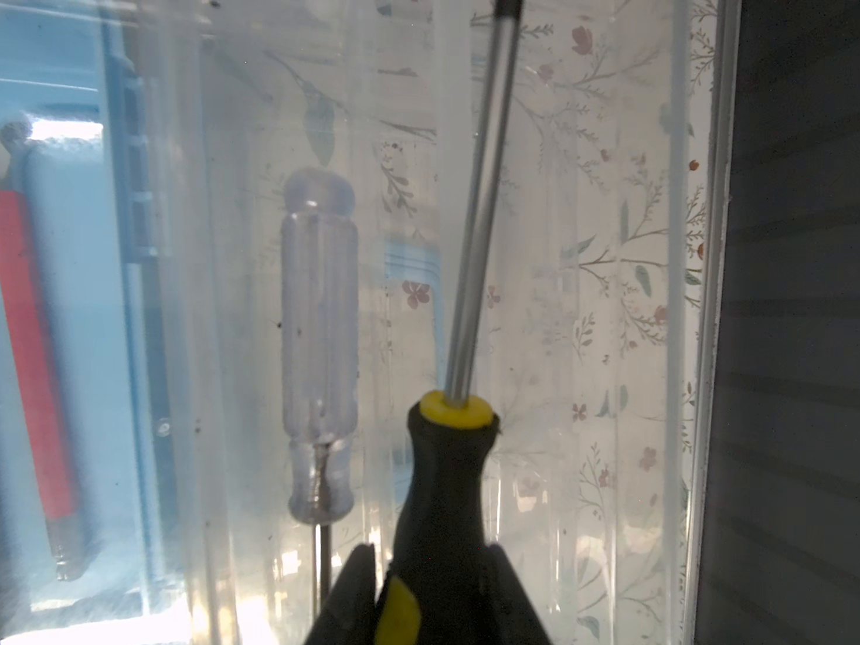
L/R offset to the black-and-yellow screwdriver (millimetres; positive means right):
4
